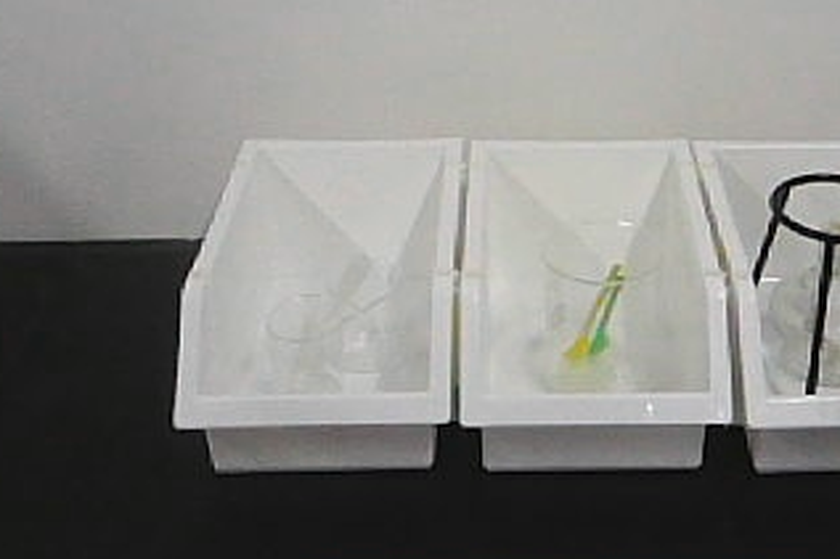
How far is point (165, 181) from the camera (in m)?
0.992
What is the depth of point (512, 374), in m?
0.860
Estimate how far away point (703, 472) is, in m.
0.770
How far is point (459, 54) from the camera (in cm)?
95.8
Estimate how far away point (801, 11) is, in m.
0.944
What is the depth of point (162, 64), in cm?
95.1
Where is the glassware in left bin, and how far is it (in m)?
(314, 340), 0.875 m
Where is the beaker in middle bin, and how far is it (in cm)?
(586, 284), 93.6 cm
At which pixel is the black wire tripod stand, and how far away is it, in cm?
(809, 178), 91.4 cm
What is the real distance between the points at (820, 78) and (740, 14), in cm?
7.9
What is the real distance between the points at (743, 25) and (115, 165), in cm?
48.3
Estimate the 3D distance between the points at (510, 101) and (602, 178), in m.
0.103
